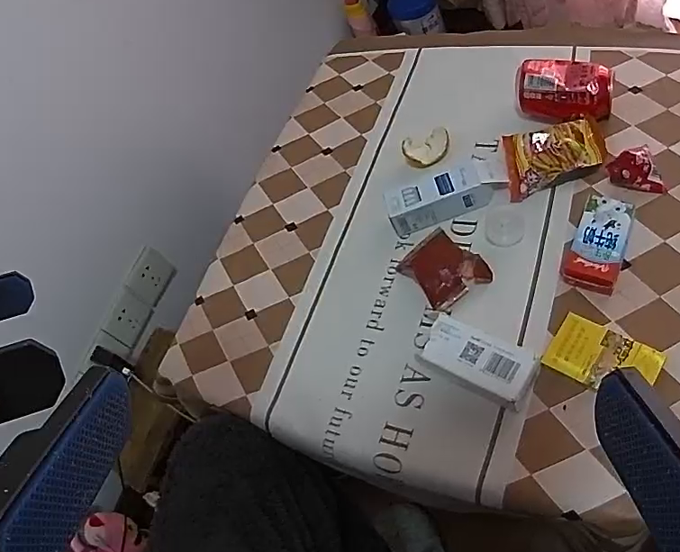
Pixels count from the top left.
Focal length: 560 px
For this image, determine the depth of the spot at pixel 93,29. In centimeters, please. 77.7 centimeters.
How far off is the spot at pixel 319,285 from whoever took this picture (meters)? Roughly 0.611 meters from the viewpoint.
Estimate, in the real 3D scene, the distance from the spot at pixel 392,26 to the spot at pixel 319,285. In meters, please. It's about 0.984 meters.
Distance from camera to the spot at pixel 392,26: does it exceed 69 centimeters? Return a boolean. true
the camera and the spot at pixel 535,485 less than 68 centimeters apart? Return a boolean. true
